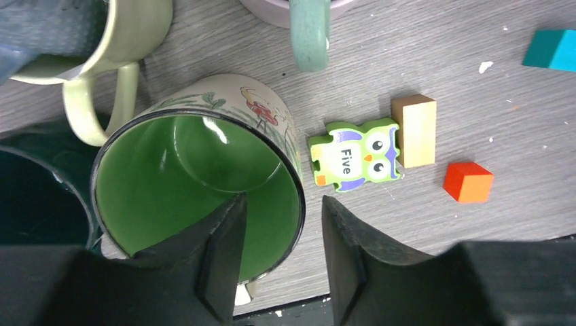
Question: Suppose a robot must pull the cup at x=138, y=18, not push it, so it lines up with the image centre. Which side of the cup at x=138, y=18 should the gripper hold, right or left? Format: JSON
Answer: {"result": "right"}

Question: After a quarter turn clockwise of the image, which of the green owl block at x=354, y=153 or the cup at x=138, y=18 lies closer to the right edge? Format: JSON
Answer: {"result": "the cup"}

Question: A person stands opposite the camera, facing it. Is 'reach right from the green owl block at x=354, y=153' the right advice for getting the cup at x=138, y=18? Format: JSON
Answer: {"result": "yes"}

